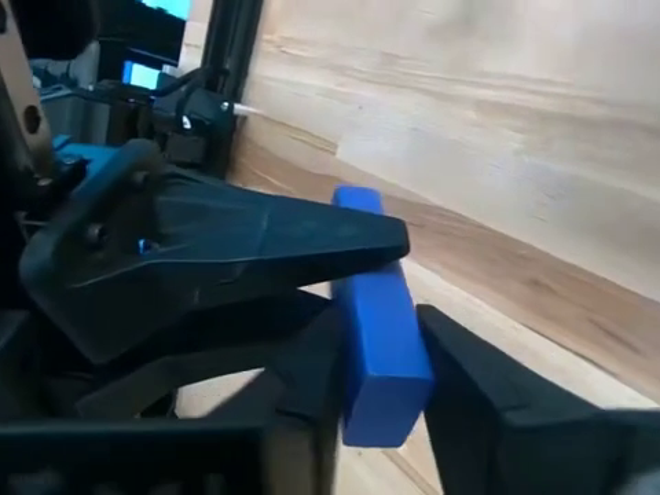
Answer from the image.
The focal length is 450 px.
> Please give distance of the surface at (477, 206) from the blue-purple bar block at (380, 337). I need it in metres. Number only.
0.206
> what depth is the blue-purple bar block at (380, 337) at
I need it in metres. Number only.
0.092
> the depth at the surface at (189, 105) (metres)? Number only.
0.474
